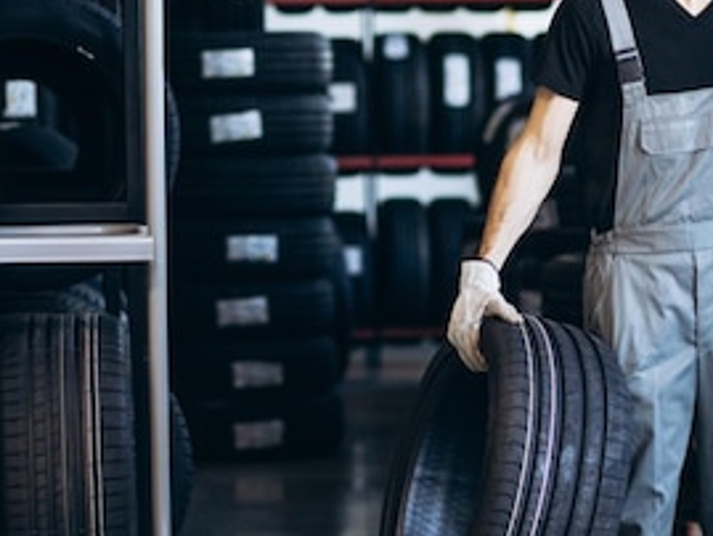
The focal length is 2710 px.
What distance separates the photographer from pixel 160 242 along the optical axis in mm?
5716

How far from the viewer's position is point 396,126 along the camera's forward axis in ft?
44.1

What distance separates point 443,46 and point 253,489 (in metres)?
4.52

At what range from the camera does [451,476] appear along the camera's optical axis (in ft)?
17.6

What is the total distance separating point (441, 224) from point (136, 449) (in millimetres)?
7301

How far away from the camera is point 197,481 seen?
9604 mm

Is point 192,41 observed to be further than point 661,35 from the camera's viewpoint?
Yes

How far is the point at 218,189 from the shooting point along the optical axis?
10120mm

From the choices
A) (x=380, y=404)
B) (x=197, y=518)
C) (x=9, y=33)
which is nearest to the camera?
(x=9, y=33)

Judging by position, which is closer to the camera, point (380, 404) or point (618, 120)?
point (618, 120)

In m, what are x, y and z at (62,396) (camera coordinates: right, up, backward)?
(-0.62, -0.27, -5.72)

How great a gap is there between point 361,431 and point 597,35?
234 inches

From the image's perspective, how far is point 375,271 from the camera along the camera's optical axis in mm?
13306

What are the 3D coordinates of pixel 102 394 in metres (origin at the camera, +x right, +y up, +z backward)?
(-0.54, -0.27, -5.73)

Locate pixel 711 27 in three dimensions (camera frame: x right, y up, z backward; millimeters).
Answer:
(674, 455, -5135)

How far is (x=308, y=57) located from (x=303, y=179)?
0.46m

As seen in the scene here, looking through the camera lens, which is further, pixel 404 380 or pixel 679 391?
pixel 404 380

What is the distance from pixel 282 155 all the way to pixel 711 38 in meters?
5.14

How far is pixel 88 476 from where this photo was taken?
225 inches

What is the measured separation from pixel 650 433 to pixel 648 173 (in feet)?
1.61

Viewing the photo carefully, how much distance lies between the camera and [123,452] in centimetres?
572

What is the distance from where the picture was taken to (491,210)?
5.11 m

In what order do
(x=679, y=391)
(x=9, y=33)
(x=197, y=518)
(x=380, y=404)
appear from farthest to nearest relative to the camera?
1. (x=380, y=404)
2. (x=197, y=518)
3. (x=9, y=33)
4. (x=679, y=391)
